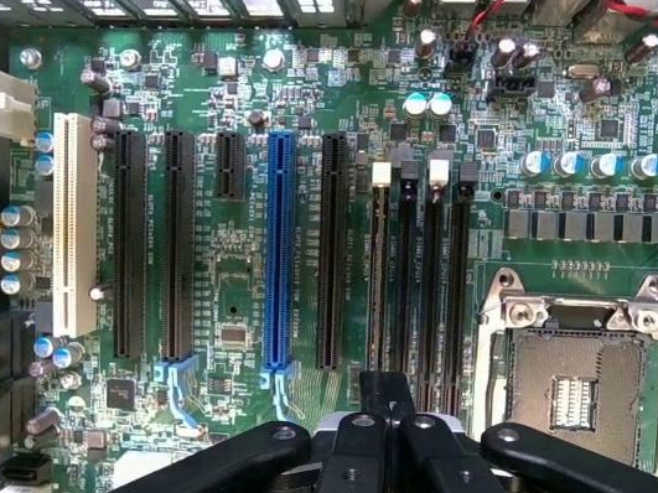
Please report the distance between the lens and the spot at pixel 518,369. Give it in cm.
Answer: 18.6 centimetres
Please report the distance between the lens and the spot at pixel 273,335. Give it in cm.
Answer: 19.0 centimetres
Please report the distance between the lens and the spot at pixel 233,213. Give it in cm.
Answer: 19.8 centimetres
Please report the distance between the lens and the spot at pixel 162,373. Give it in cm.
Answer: 18.7 centimetres
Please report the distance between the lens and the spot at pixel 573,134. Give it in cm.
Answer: 18.2 centimetres
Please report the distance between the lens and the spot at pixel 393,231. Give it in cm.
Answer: 19.0 centimetres
